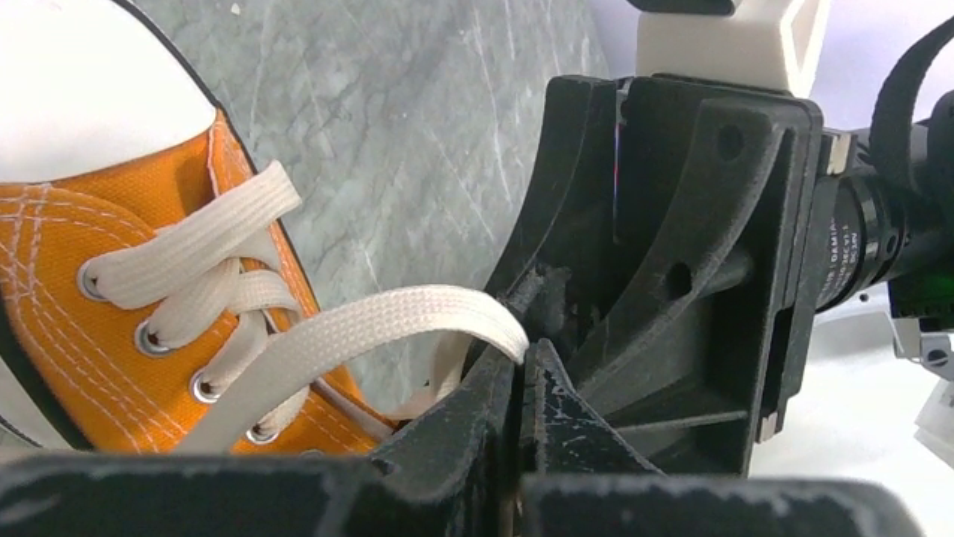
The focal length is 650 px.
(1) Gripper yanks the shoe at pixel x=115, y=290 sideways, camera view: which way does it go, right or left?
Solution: right
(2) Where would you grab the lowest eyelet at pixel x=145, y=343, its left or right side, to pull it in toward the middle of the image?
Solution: right
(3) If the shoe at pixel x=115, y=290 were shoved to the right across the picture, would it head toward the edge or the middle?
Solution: the middle
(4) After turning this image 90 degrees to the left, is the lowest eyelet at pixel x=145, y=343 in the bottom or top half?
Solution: bottom
